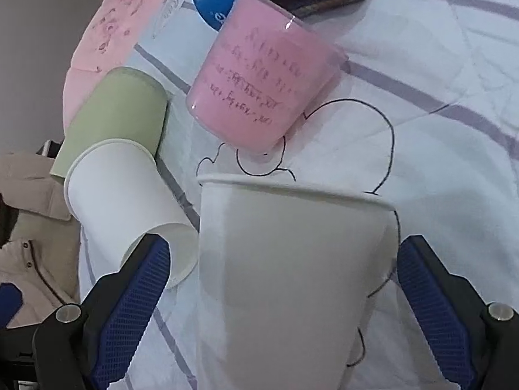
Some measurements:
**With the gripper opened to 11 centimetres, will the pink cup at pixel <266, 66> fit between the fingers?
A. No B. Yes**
B

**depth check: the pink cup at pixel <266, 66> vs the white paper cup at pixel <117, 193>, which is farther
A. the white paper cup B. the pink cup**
A

